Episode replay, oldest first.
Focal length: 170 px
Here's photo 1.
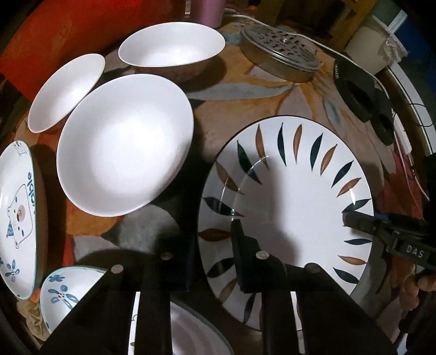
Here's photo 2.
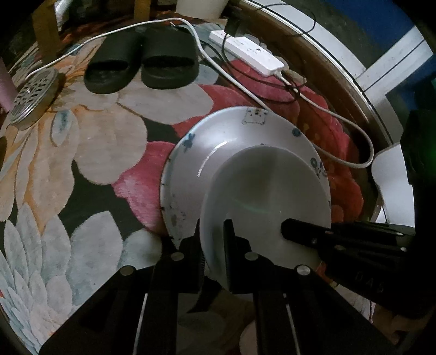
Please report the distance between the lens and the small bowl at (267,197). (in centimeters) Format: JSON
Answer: {"estimate_cm": 14.3}
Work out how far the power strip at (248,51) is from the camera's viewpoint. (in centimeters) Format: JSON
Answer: {"estimate_cm": 27.9}
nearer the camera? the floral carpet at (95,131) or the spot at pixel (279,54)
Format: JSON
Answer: {"estimate": "floral carpet at (95,131)"}
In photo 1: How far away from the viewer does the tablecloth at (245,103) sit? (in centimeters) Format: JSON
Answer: {"estimate_cm": 17.1}
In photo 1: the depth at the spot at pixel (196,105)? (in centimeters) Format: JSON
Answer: {"estimate_cm": 16.1}
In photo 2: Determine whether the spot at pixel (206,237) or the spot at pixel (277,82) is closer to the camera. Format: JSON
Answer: {"estimate": "spot at pixel (206,237)"}
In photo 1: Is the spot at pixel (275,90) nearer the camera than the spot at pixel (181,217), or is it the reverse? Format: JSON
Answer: {"estimate": "spot at pixel (181,217)"}
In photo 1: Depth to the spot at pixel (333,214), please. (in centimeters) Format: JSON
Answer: {"estimate_cm": 15.0}
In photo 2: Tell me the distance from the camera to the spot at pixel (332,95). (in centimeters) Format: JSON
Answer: {"estimate_cm": 34.1}
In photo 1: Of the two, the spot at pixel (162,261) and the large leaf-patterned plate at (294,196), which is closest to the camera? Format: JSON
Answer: {"estimate": "spot at pixel (162,261)"}
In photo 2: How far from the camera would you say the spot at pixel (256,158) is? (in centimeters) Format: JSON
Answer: {"estimate_cm": 12.3}
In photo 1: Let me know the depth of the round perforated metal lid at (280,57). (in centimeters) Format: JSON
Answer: {"estimate_cm": 16.3}
